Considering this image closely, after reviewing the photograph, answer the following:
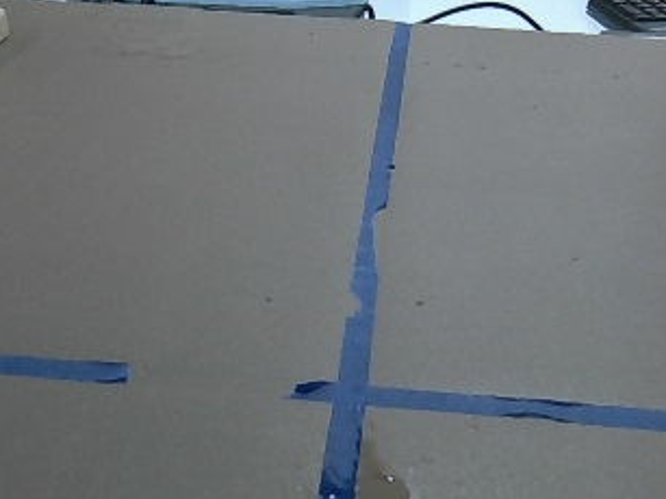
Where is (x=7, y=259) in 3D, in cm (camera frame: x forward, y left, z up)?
(38.0, 12.3, -0.4)

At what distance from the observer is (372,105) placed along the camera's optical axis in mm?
533

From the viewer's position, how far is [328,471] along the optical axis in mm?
282

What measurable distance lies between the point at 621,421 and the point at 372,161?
0.20 meters

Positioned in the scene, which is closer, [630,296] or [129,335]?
[129,335]

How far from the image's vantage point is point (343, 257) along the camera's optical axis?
0.39 meters

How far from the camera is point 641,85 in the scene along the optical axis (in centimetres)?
57.6

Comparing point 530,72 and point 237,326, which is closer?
point 237,326

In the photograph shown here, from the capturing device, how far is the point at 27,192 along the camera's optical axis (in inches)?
16.87

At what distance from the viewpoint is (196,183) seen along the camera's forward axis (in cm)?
44.4

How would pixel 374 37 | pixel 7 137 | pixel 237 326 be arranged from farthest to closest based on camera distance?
pixel 374 37
pixel 7 137
pixel 237 326

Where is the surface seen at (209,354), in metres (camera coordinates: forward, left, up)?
(0.330, 0.041, -0.035)

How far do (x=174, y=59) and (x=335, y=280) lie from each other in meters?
0.26

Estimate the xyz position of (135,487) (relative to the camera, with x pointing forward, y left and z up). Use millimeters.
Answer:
(273, 55, -66)

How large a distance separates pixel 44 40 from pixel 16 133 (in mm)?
139

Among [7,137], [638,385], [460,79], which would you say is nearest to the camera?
[638,385]

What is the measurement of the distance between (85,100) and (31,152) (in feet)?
0.22

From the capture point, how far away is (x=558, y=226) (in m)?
0.42

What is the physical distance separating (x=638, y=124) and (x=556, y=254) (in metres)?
0.16

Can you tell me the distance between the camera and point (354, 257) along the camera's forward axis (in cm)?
39.1

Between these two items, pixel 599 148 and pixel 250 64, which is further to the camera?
pixel 250 64

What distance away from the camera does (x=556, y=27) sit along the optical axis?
3.370 feet

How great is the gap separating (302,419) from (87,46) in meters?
0.37
